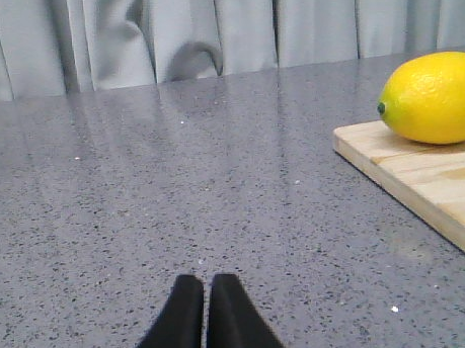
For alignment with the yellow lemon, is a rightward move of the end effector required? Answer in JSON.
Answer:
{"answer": true}
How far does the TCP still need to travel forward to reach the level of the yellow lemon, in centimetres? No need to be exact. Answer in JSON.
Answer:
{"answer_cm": 22}
